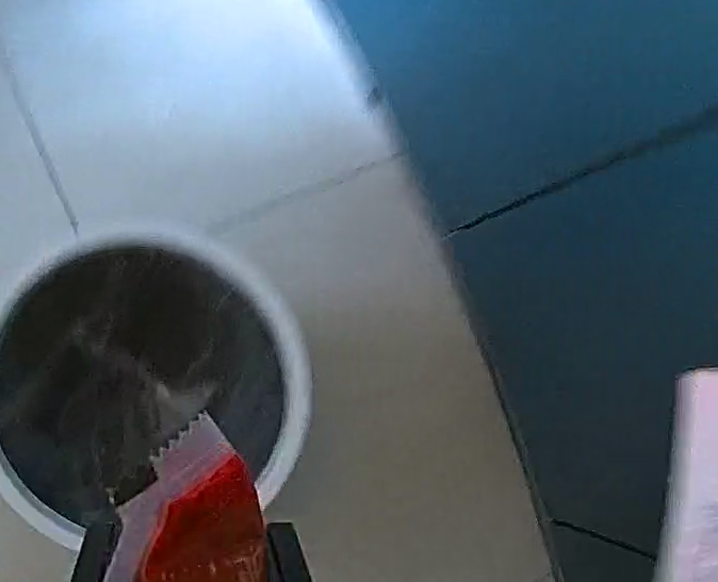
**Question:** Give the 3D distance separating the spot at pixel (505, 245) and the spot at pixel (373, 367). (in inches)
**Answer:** 9.1 inches

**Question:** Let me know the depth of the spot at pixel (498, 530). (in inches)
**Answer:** 29.7 inches

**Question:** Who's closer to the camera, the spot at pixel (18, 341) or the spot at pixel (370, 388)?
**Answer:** the spot at pixel (18, 341)

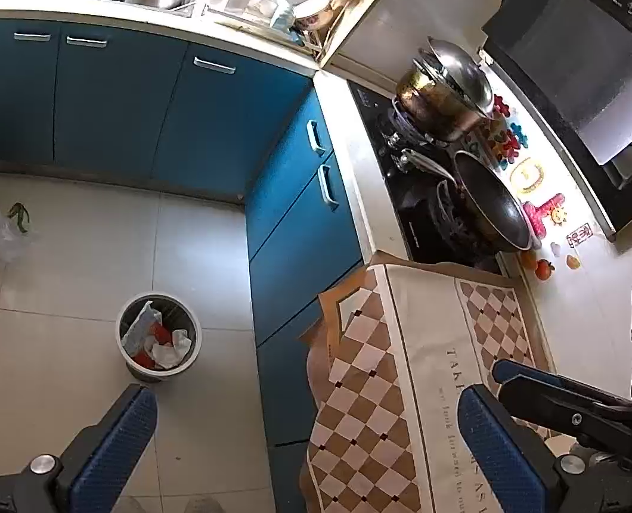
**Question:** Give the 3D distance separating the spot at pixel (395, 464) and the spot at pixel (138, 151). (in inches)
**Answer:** 48.0 inches

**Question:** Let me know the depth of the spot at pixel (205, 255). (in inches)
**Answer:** 53.3 inches

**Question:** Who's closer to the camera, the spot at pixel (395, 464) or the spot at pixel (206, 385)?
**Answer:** the spot at pixel (395, 464)

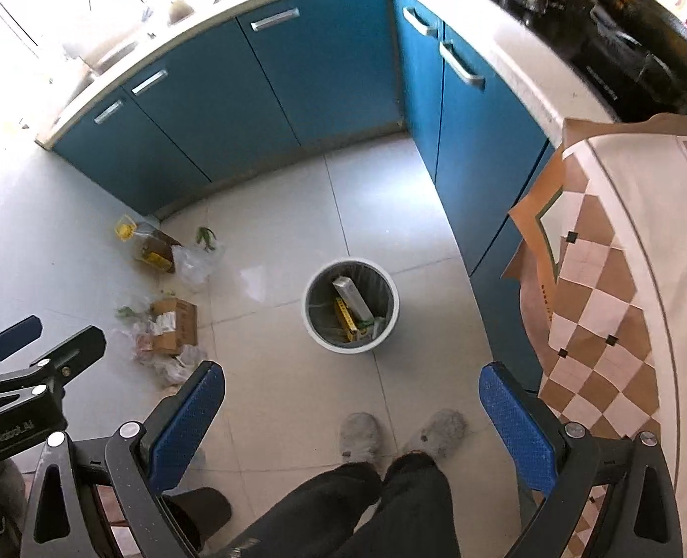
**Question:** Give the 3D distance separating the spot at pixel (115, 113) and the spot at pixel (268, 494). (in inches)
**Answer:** 53.5 inches

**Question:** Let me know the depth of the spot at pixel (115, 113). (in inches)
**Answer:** 26.7 inches

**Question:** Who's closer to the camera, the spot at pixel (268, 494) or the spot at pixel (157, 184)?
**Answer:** the spot at pixel (268, 494)

